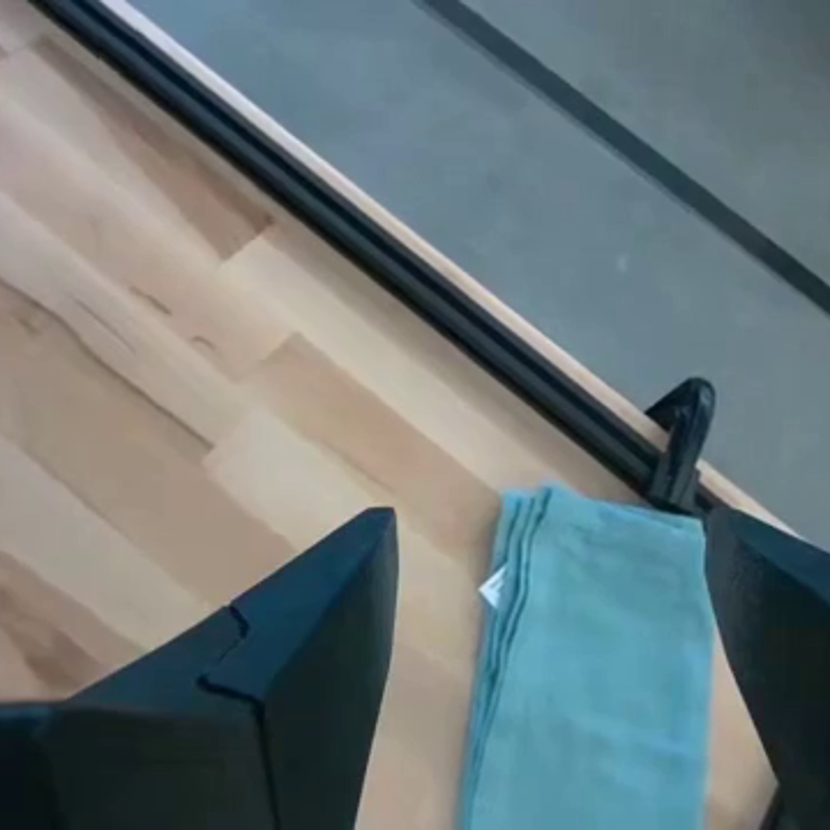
What would it take, sideways and vertically, for the arm to point at the teal cloth at (598, 646), in m?
right by 0.037, down by 0.185
What's the horizontal offset of the black frame rail at (344, 220) from the tool tip in this view, in m?
left by 0.099
how much further does the gripper need to advance to be level with the black frame rail at (344, 220)
[m]
0.334
Distance from the jaw tips to the teal cloth at (598, 646) along the approach axis, in m?
0.213
